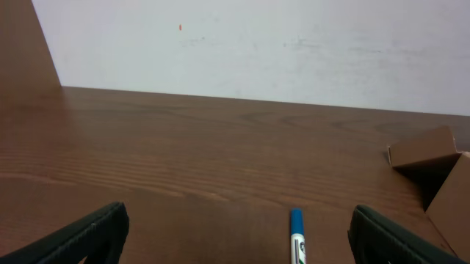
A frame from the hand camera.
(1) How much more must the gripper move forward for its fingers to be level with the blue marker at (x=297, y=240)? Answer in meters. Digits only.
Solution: 0.110
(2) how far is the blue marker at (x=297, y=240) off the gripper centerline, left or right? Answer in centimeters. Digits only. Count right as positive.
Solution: 6.7
